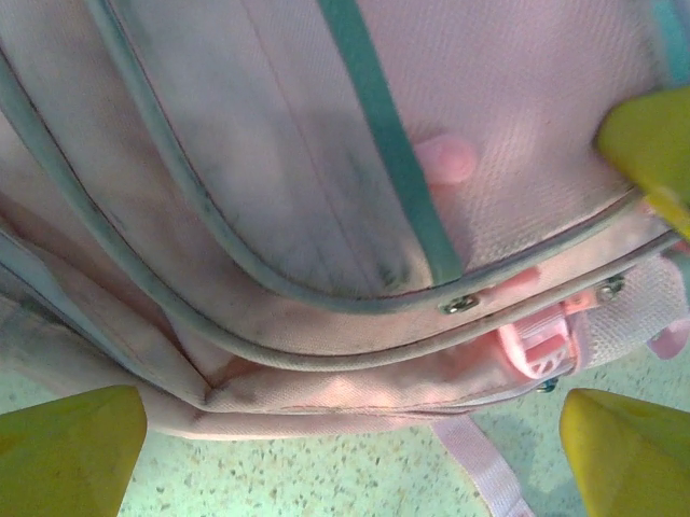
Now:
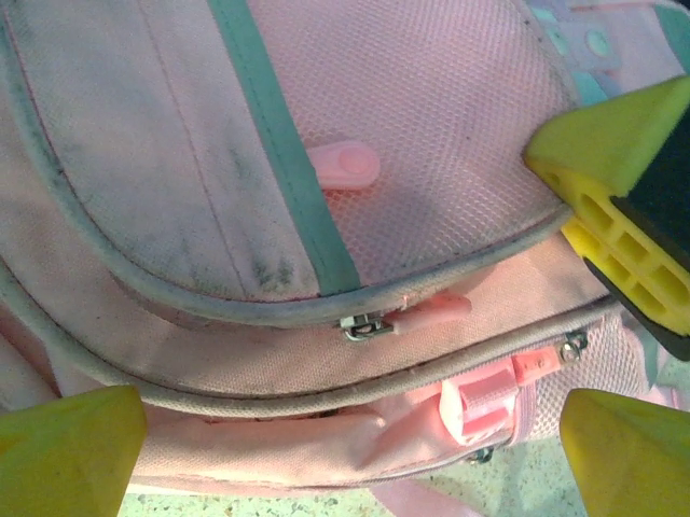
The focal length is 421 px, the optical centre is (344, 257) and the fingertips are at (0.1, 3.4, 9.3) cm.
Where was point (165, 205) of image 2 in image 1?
[296, 216]
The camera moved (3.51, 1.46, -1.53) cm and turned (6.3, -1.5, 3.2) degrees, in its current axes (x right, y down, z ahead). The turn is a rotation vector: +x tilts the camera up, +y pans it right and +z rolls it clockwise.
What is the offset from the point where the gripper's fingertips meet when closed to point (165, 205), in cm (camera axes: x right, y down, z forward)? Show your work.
Same point in image 1: (296, 216)
Lens distortion: small
Corrected for the turn = (296, 216) rotated by (-6.3, 1.5, -3.2) degrees = (306, 265)
Parallax in x = 306 - 165 = 141 px
Pixels from centre = 306 - 344 = -38 px
Depth = (focal length * move right - pixels from centre * move ahead) / parallax = (421 * 3.51 - (-38) * (-1.53)) / 141 = (1477.71 - 58.14) / 141 = 1419.57 / 141 = 10.1 cm
Right of the camera = (x - centre x) * depth / focal length = (165 - 344) * 10.1 / 421 = -4.3 cm
Down from the camera = (y - centre y) * depth / focal length = (205 - 257) * 10.1 / 421 = -1.2 cm
From the fingertips = (right, down, depth) - fingertips = (-4.3, -1.2, 10.1) - (0.1, 3.4, 9.3) = (-4.4, -4.6, 0.8) cm
If I closed now, would that point be between the fingertips? no
